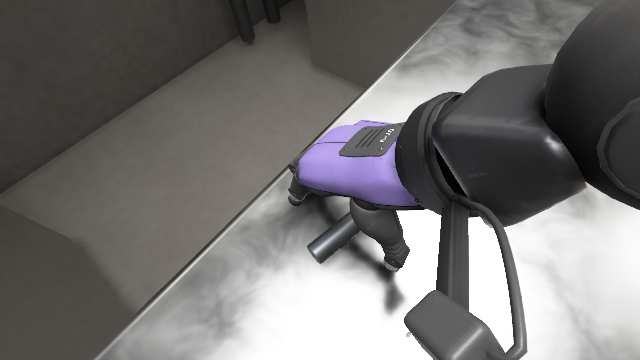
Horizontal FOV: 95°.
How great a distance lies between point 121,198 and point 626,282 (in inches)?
64.94

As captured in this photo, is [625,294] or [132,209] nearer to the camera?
[625,294]

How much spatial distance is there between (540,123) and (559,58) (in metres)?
0.021

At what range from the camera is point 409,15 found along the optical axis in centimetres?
120.3

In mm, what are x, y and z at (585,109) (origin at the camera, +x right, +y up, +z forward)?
(72, 19, 80)

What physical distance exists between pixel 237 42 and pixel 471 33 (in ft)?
6.253

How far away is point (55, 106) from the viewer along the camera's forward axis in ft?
4.793

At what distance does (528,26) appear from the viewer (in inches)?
18.13

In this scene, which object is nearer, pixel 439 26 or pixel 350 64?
pixel 439 26

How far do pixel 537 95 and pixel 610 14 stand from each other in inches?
1.40

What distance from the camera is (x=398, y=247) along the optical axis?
228 mm

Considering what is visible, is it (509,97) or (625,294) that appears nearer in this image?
(509,97)

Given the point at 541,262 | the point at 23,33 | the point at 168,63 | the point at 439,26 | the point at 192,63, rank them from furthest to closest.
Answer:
the point at 192,63 → the point at 168,63 → the point at 23,33 → the point at 439,26 → the point at 541,262

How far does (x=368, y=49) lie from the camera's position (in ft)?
4.777

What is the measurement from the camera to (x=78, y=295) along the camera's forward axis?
89.7 cm

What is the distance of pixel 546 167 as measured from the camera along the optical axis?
94 millimetres

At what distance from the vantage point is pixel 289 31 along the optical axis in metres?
2.056

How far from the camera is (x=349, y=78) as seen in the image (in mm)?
1686

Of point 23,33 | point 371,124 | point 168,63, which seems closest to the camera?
point 371,124

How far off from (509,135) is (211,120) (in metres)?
1.696

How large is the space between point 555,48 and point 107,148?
1.870m

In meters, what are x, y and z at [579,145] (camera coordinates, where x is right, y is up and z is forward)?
(0.075, 0.010, 0.085)

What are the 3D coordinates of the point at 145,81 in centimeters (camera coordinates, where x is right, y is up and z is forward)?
(-102.8, 58.0, 173.8)
